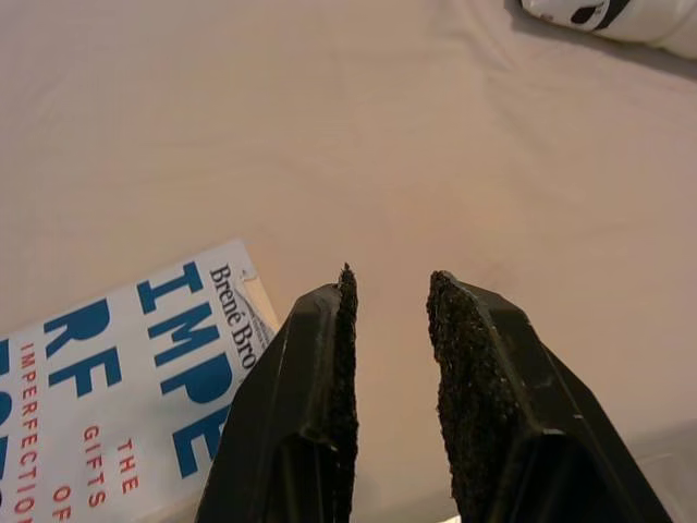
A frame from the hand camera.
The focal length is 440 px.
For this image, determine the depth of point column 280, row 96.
0.349 meters.
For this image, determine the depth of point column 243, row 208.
0.304 meters.
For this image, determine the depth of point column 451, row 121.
0.340 meters.
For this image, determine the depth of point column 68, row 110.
0.343 meters.
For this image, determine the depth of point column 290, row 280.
0.279 meters.
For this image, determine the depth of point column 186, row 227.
0.297 meters.
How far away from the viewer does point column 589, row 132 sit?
0.337 meters.
